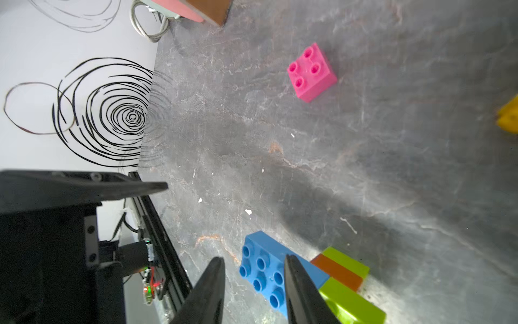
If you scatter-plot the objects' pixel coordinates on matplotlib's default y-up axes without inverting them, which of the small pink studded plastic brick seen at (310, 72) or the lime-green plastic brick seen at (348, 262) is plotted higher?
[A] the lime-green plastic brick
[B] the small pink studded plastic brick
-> A
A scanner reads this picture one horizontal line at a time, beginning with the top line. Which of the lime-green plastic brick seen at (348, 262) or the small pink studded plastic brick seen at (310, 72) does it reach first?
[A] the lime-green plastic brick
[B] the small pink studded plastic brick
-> B
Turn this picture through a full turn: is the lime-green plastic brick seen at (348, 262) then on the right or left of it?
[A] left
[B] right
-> B
